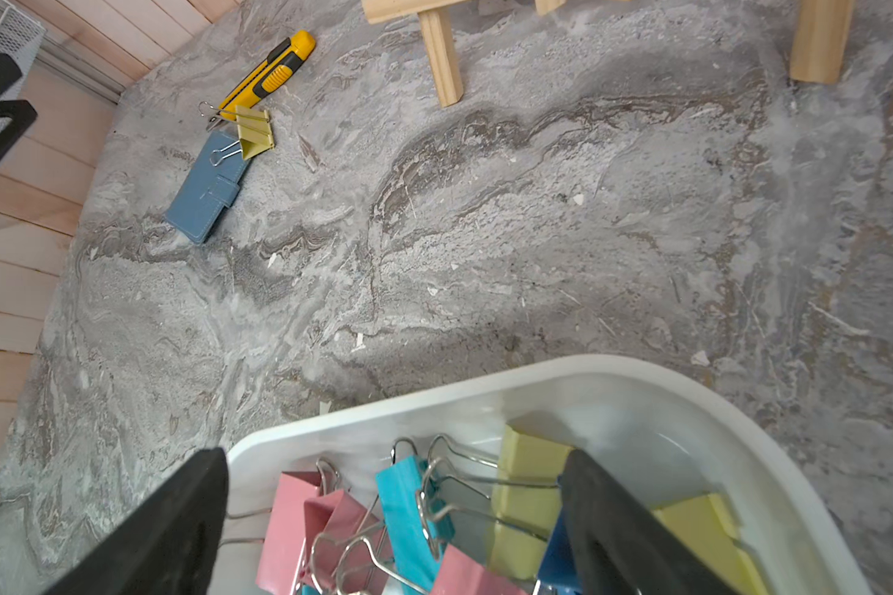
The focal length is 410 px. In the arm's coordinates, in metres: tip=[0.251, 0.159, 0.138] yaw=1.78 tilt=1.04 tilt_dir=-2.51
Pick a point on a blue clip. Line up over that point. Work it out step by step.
Blue clip: at (398, 482)
Spot straight below the gripper: (536, 461)
Error right in the image: about -0.062 m
Error up in the image: about -0.009 m
Image right, in the arm's axes = (cos(yaw), sin(yaw)) = (cos(1.78), sin(1.78)) = (-0.208, 0.978)
Image up, in the arm's axes = (-sin(yaw), cos(yaw)) = (-0.978, -0.208)
Move = error right * image right + error up * image up = -0.062 * (-0.208, 0.978) + (-0.009) * (-0.978, -0.208) = (0.022, -0.059) m
Goal = tip + move = (0.251, 0.159) + (0.022, -0.059) = (0.273, 0.100) m
Distance to move = sqrt(0.022^2 + (-0.059)^2) = 0.063 m
Lined up before the move (within 0.02 m)? 0.063 >= 0.02, so no
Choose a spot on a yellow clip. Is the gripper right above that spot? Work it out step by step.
Yellow clip: at (533, 457)
Spot straight below the gripper: (536, 461)
Error right in the image: about -0.002 m
Error up in the image: about 0.001 m
Image right, in the arm's axes = (cos(yaw), sin(yaw)) = (cos(1.78), sin(1.78)) = (-0.208, 0.978)
Image up, in the arm's axes = (-sin(yaw), cos(yaw)) = (-0.978, -0.208)
Move = error right * image right + error up * image up = -0.002 * (-0.208, 0.978) + 0.001 * (-0.978, -0.208) = (-0.001, -0.002) m
Goal = tip + move = (0.251, 0.159) + (-0.001, -0.002) = (0.250, 0.157) m
Distance to move = sqrt((-0.001)^2 + (-0.002)^2) = 0.002 m
Lined up (within 0.02 m)? 0.002 < 0.02, so yes
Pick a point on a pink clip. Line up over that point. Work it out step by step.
Pink clip: at (463, 576)
Spot straight below the gripper: (536, 461)
Error right in the image: about -0.027 m
Error up in the image: about -0.037 m
Image right, in the arm's axes = (cos(yaw), sin(yaw)) = (cos(1.78), sin(1.78)) = (-0.208, 0.978)
Image up, in the arm's axes = (-sin(yaw), cos(yaw)) = (-0.978, -0.208)
Move = error right * image right + error up * image up = -0.027 * (-0.208, 0.978) + (-0.037) * (-0.978, -0.208) = (0.042, -0.019) m
Goal = tip + move = (0.251, 0.159) + (0.042, -0.019) = (0.293, 0.140) m
Distance to move = sqrt(0.042^2 + (-0.019)^2) = 0.046 m
Lined up before the move (within 0.02 m)? 0.046 >= 0.02, so no
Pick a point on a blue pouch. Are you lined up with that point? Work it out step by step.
Blue pouch: at (211, 187)
Spot straight below the gripper: (536, 461)
Error right in the image: about -0.298 m
Error up in the image: about 0.226 m
Image right, in the arm's axes = (cos(yaw), sin(yaw)) = (cos(1.78), sin(1.78)) = (-0.208, 0.978)
Image up, in the arm's axes = (-sin(yaw), cos(yaw)) = (-0.978, -0.208)
Move = error right * image right + error up * image up = -0.298 * (-0.208, 0.978) + 0.226 * (-0.978, -0.208) = (-0.159, -0.338) m
Goal = tip + move = (0.251, 0.159) + (-0.159, -0.338) = (0.092, -0.179) m
Distance to move = sqrt((-0.159)^2 + (-0.338)^2) = 0.374 m
Lined up (within 0.02 m)? 0.374 >= 0.02, so no
